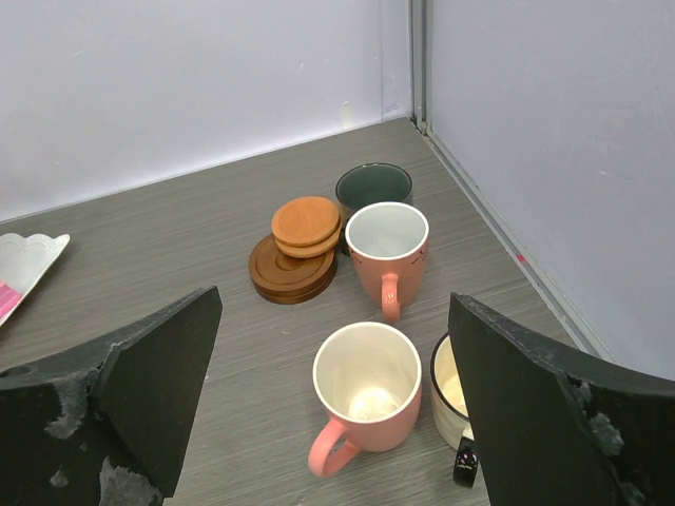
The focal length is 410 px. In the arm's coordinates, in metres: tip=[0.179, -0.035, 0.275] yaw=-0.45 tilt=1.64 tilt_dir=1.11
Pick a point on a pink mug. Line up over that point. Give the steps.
Pink mug: pixel (366, 366)
Going straight down, the gripper lands at: (392, 496)
Gap right in the image ≈ -0.010 m
Gap up in the image ≈ 0.090 m
Image right, in the arm's axes = (cos(yaw), sin(yaw)) = (cos(-0.45), sin(-0.45)) = (0.900, -0.435)
Image up, in the arm's axes = (-sin(yaw), cos(yaw)) = (0.435, 0.900)
Move = gap right × image right + gap up × image up = -0.010 × (0.900, -0.435) + 0.090 × (0.435, 0.900) = (0.030, 0.085) m
New position = tip + move = (0.179, -0.035) + (0.030, 0.085) = (0.209, 0.050) m
Distance to move = √(0.030² + 0.085²) = 0.090 m
Lined up before moving (within 0.02 m)? 0.090 ≥ 0.02, so no
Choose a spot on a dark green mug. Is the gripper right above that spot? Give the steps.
Dark green mug: pixel (371, 183)
Going straight down, the gripper lands at: (392, 496)
Gap right in the image ≈ 0.009 m (measured in the arm's xy plane; from this camera angle, the point appears left of the landing spot)
Gap up in the image ≈ 0.326 m
Image right, in the arm's axes = (cos(yaw), sin(yaw)) = (cos(-0.45), sin(-0.45)) = (0.900, -0.435)
Image up, in the arm's axes = (-sin(yaw), cos(yaw)) = (0.435, 0.900)
Move = gap right × image right + gap up × image up = 0.009 × (0.900, -0.435) + 0.326 × (0.435, 0.900) = (0.150, 0.289) m
New position = tip + move = (0.179, -0.035) + (0.150, 0.289) = (0.329, 0.254) m
Distance to move = √(0.150² + 0.289²) = 0.326 m
Lined up (within 0.02 m)? 0.326 ≥ 0.02, so no
